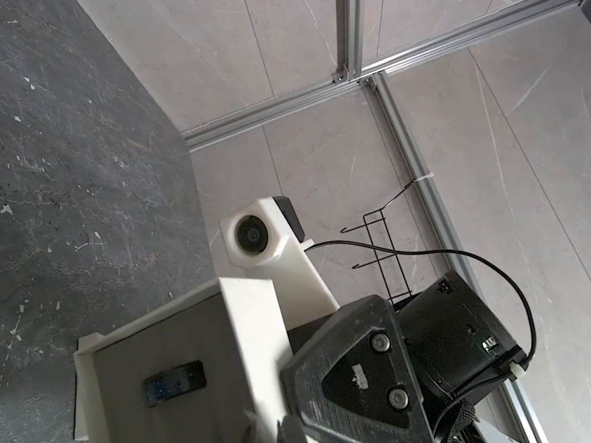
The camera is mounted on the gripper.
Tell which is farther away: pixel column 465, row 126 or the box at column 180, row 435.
Farther: pixel column 465, row 126
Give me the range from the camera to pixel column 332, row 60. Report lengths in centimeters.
That's 87 cm.
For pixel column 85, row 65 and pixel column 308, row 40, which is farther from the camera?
Pixel column 308, row 40, by depth.
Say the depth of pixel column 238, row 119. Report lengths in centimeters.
Estimated at 91 cm.
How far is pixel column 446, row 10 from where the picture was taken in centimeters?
The depth is 84 cm.
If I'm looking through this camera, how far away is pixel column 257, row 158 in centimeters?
91 cm.
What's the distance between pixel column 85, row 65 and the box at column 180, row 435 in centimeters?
51 cm
